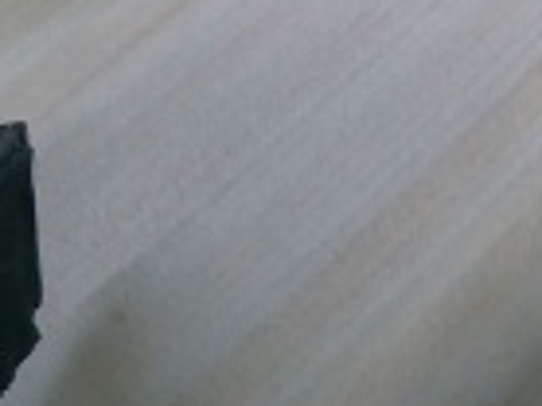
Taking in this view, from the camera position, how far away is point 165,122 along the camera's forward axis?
128 mm

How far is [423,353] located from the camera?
0.116 meters

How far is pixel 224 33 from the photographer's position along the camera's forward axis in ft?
0.436

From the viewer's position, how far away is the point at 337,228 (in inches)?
4.79

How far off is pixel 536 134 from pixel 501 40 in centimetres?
1.7

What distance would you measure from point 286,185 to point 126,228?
24 mm

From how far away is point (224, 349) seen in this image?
0.117m

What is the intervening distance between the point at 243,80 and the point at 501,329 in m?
0.052

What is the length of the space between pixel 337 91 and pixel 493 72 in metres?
0.025

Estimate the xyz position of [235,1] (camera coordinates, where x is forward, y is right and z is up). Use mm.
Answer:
(135, -6, 33)

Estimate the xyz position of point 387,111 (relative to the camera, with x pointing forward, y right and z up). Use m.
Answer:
(0.128, 0.018, 0.014)

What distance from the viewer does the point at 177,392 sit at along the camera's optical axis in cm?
11.5

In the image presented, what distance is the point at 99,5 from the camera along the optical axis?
0.135 m

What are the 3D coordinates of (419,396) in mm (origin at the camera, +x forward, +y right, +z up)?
(114, 20, -25)

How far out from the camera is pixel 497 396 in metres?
0.114

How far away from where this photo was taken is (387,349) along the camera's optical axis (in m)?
0.116
